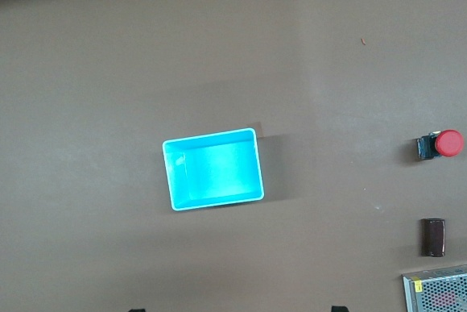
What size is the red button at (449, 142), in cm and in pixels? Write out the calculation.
Physical size: about 3.9 cm
Edges: (439, 153), (459, 133)
Size in the image = sqrt((459 - 439)^2 + (153 - 133)^2) = 28 px
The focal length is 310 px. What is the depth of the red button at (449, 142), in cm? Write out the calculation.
Depth = focal length * physical size / size in the image = 310 * 3.9 / 28 = 43.2 cm
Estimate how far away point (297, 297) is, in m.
0.553
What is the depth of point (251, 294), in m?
0.558
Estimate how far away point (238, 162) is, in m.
0.540
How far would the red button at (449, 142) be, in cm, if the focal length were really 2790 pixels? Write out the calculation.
Depth = focal length * physical size / size in the image = 2790 * 3.9 / 28 = 388.6 cm
